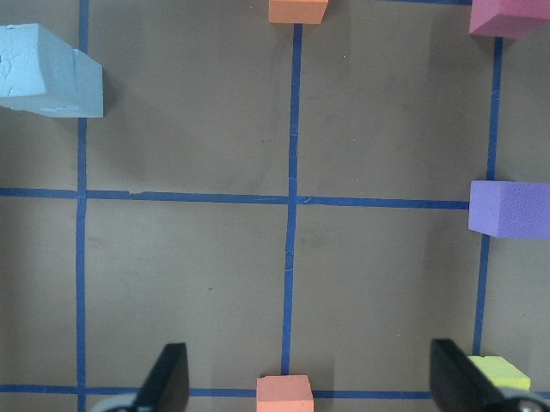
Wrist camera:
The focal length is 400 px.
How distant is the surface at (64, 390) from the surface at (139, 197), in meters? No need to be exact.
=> 0.25 meters
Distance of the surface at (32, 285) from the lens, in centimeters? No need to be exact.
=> 47 centimeters
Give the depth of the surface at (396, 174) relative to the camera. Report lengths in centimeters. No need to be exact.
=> 47 centimeters
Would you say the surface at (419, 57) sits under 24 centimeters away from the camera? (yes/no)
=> no
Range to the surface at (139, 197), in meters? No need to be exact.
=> 0.47 meters
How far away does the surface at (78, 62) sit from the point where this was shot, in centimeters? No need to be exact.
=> 40 centimeters
